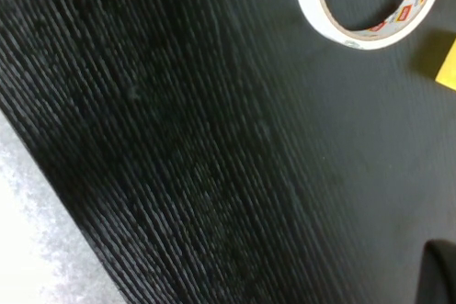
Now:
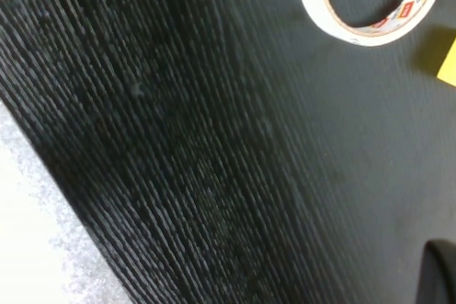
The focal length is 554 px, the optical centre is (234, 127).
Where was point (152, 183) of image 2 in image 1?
[148, 186]
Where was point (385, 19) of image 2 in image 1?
[383, 23]
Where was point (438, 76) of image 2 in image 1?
[437, 80]
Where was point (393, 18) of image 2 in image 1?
[391, 22]
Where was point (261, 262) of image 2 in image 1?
[259, 265]
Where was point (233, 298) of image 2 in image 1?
[231, 302]
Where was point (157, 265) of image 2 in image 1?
[154, 269]
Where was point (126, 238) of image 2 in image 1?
[122, 241]
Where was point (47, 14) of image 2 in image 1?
[42, 17]
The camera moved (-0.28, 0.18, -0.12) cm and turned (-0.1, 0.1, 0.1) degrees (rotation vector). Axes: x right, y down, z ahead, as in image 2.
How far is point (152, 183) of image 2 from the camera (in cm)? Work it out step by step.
Match in image 1: (148, 186)
Lens distortion: small
Corrected for the turn = (148, 186) rotated by (0.1, -0.1, -0.1) degrees = (147, 185)
Shift in x = 147 - 152 = -5 px, too small to triangulate
Estimated depth ≈ 35.3 cm
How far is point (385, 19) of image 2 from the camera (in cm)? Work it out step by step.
Match in image 1: (383, 23)
Lens distortion: small
Corrected for the turn = (383, 23) rotated by (0.1, -0.1, -0.1) degrees = (382, 22)
Shift in x = 382 - 385 = -3 px, too small to triangulate
Estimated depth ≈ 39.0 cm
